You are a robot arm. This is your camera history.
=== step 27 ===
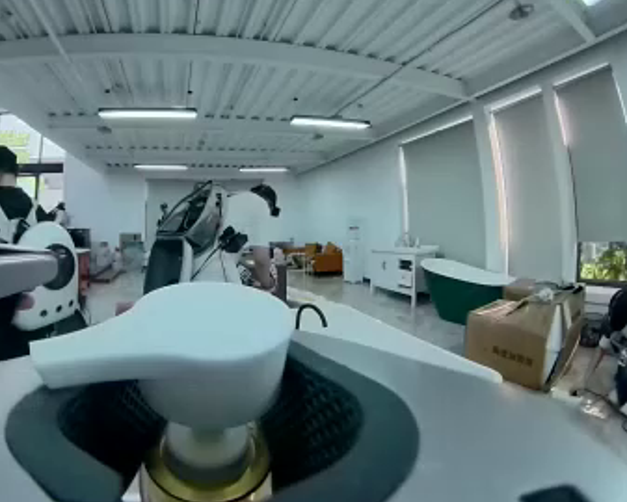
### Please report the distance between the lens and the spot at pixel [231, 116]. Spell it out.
Three hundred sixty-eight centimetres.

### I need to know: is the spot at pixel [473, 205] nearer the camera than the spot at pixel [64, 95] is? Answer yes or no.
No.

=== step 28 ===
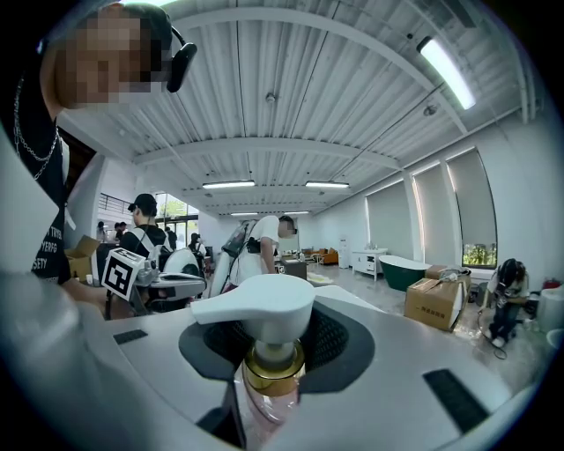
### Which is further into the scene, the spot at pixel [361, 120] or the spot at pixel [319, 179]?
The spot at pixel [319, 179].

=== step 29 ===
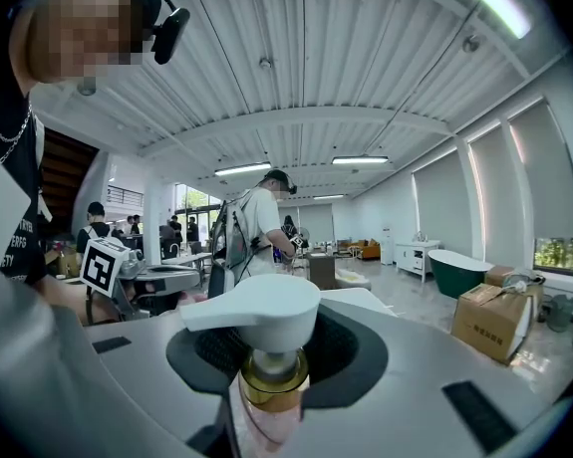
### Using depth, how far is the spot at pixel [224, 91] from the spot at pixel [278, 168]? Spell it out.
Two hundred thirty-eight centimetres.

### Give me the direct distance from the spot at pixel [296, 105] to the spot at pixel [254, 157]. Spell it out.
One hundred fifty-five centimetres.

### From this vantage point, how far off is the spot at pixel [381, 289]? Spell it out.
Two hundred fifty-nine centimetres.

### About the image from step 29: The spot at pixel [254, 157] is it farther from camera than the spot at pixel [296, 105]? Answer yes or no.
Yes.

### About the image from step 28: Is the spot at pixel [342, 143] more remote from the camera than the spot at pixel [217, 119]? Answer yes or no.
Yes.

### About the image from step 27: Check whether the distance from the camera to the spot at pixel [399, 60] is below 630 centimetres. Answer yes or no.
Yes.

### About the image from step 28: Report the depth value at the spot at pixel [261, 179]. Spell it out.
Three hundred thirty-one centimetres.

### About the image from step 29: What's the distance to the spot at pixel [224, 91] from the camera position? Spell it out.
One hundred twenty-six centimetres.

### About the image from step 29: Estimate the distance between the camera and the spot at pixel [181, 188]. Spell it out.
Four hundred fifty-six centimetres.

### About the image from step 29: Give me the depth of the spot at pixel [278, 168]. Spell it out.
Three hundred fifty-eight centimetres.

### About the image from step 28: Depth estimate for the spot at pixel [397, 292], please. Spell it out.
Two hundred nine centimetres.

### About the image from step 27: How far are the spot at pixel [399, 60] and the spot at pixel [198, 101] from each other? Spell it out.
Two hundred forty-five centimetres.

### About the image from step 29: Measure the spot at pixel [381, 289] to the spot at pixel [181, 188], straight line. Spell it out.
Six hundred forty-two centimetres.

